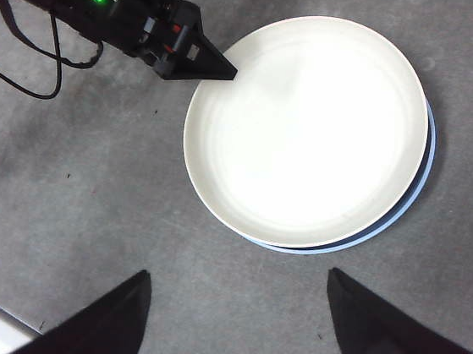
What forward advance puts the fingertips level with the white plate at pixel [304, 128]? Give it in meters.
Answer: 0.243 m
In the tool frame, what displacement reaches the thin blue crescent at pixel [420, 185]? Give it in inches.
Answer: Right: 5.5 in; down: 1.2 in; forward: 6.9 in
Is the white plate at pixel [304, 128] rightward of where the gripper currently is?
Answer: Yes
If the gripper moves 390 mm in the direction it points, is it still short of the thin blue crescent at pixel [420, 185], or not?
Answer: No
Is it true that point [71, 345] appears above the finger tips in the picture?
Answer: No
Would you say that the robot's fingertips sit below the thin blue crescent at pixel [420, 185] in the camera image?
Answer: Yes
